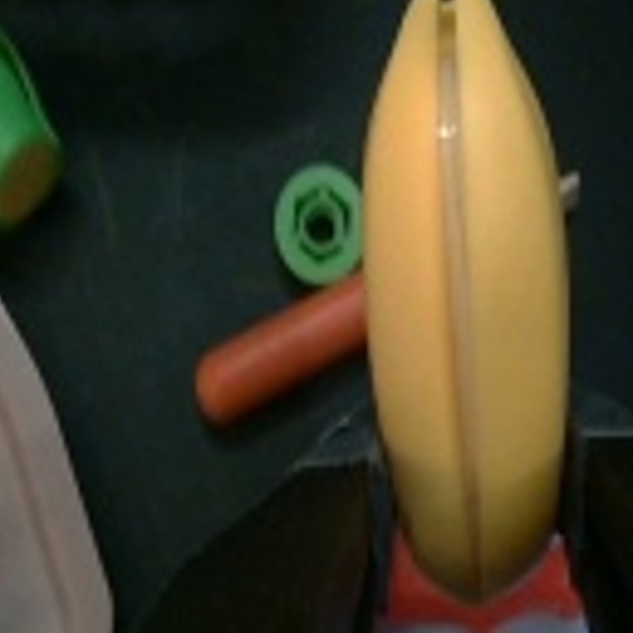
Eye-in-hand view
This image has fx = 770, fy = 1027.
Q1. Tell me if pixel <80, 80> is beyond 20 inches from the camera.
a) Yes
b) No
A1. b) No

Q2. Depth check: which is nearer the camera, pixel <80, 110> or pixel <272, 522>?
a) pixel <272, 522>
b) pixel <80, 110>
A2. a) pixel <272, 522>

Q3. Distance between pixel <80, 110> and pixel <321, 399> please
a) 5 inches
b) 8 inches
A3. a) 5 inches

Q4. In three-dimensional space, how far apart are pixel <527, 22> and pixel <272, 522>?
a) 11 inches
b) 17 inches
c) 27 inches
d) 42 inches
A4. a) 11 inches

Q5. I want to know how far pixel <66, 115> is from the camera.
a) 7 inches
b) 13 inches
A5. b) 13 inches

